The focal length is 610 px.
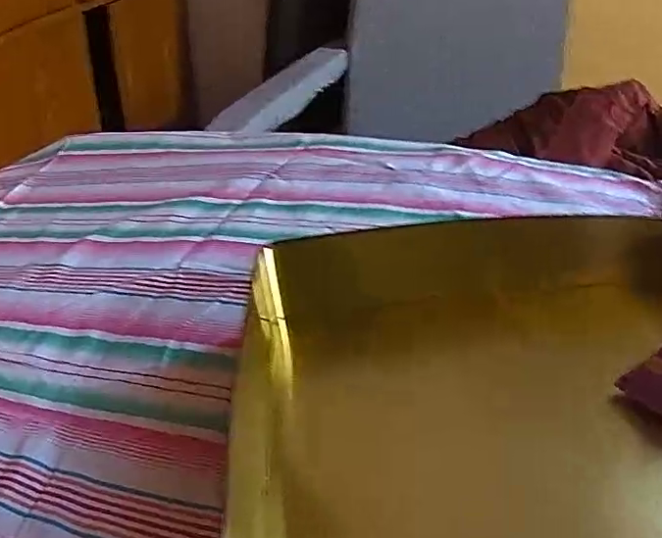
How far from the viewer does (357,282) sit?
0.35 metres

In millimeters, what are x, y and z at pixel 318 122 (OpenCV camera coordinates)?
(-32, -278, 1128)

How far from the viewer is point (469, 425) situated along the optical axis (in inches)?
10.88

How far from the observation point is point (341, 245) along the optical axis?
1.125ft

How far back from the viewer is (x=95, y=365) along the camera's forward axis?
35.4 centimetres

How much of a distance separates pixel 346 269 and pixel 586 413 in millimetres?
156

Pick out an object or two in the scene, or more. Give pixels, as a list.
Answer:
- gold tin tray (267,502)

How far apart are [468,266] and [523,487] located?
0.15 metres

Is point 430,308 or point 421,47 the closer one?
point 430,308

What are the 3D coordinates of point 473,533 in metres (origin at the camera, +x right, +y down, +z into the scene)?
(0.057, 0.108, 0.225)

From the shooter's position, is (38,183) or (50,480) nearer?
(50,480)

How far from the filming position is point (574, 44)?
2.988 feet

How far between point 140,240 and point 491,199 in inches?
11.19

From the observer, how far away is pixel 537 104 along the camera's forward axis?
25.61 inches

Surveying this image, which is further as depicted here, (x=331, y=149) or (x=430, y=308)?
(x=331, y=149)

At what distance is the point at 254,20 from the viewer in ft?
4.47

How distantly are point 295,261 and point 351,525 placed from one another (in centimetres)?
15.8

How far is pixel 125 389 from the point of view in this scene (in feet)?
1.09
